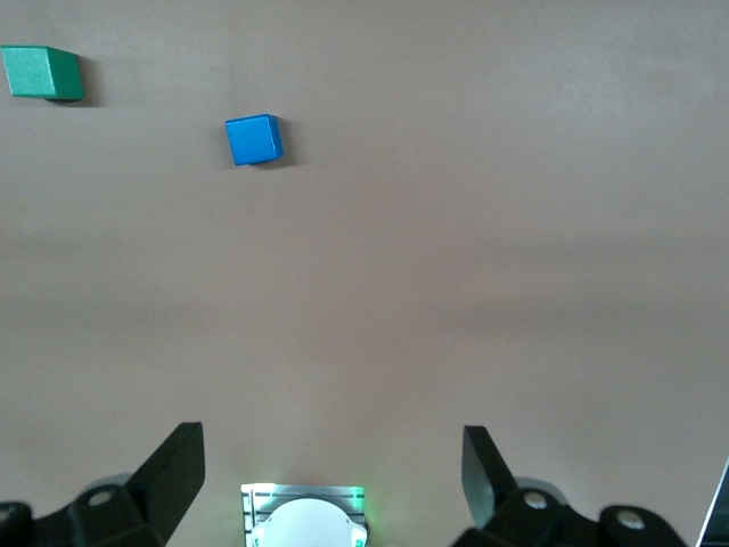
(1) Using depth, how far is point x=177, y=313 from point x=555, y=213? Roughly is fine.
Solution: About 0.53 meters apart.
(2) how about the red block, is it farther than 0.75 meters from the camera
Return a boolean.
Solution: I don't see the red block anywhere in the frame.
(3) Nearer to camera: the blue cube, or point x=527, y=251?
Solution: The blue cube is closest.
